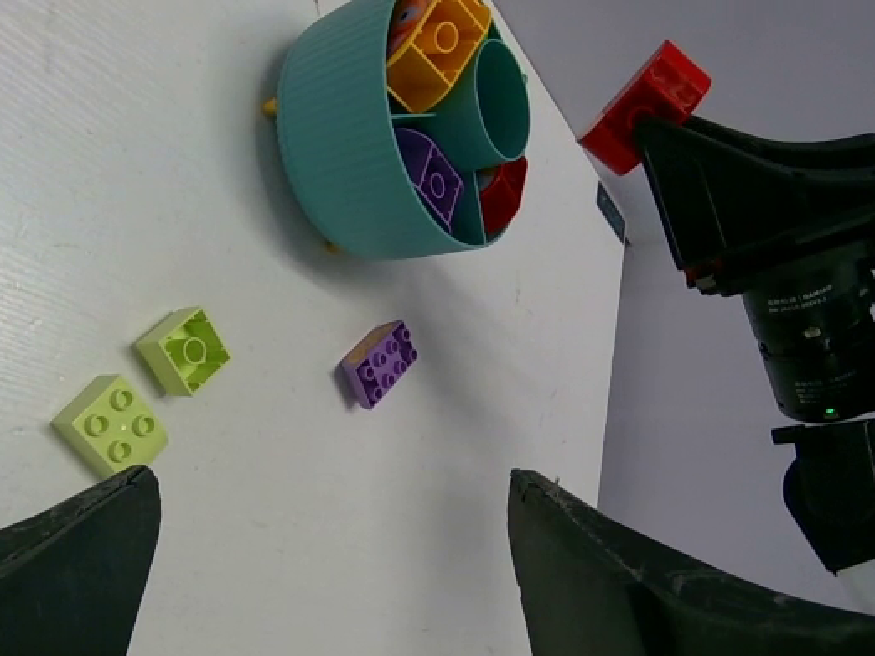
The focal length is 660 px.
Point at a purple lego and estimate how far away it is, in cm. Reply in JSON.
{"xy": [431, 175], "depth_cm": 34.7}
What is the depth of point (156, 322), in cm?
32.5
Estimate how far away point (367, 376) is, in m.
0.422
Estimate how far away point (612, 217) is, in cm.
83.4
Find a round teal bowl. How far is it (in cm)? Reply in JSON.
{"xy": [342, 160], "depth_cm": 33.8}
